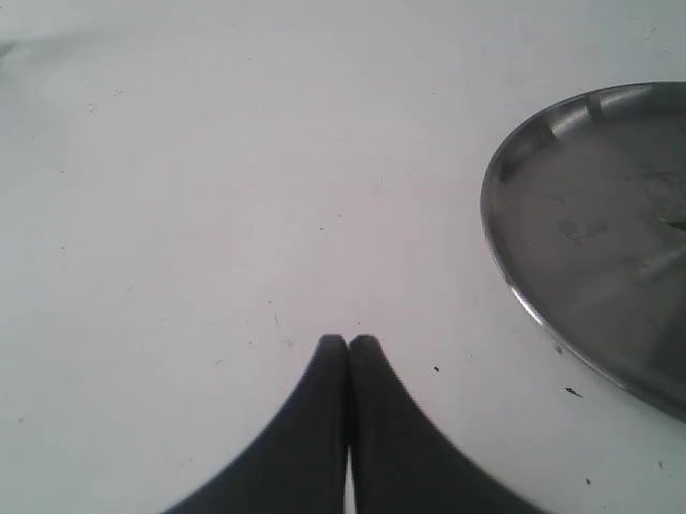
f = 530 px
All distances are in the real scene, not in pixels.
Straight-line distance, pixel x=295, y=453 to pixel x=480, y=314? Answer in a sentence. Going straight from pixel x=295, y=453 to pixel x=480, y=314 covers 207mm.
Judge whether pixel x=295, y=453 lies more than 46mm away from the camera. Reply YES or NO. YES.
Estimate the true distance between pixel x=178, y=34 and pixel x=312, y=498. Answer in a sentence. The segment joining pixel x=178, y=34 and pixel x=312, y=498 has a length of 531mm.
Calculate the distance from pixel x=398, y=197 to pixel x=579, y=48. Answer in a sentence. From pixel x=398, y=197 to pixel x=579, y=48 it is 244mm.
